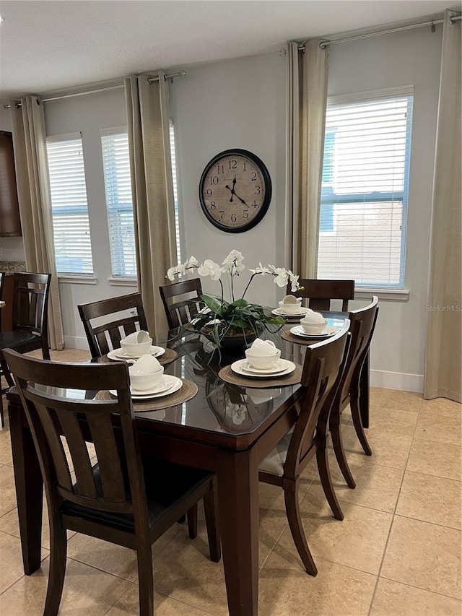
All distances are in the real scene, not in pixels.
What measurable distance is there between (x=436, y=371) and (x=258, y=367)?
2266 mm

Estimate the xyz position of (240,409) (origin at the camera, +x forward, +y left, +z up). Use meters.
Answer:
(1.55, -0.03, -0.34)

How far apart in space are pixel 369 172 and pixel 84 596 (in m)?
3.36

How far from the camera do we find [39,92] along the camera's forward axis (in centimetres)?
484

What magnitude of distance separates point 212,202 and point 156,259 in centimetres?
77

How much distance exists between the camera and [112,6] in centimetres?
292

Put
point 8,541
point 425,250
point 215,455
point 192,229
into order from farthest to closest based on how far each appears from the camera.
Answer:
point 192,229, point 425,250, point 8,541, point 215,455

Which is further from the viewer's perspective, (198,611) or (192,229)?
(192,229)

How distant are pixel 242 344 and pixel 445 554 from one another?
1.24m

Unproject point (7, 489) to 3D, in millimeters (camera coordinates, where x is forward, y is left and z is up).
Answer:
(2525, 1235, -1001)

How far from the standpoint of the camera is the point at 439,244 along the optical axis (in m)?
3.37

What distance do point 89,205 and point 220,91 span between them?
6.26 feet

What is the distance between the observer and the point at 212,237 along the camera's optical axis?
4336 millimetres

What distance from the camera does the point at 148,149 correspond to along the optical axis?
4273mm

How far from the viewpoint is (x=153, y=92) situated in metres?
4.26

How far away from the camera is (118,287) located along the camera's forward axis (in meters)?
5.01

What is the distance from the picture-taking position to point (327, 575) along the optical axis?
184cm

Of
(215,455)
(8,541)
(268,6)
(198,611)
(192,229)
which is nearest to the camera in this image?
(215,455)

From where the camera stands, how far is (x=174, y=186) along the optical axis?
14.4 feet

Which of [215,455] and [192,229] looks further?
[192,229]

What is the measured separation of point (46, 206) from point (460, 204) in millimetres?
4130

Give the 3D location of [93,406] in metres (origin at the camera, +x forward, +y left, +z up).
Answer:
(1.29, 0.39, -0.28)

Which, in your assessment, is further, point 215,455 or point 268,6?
point 268,6
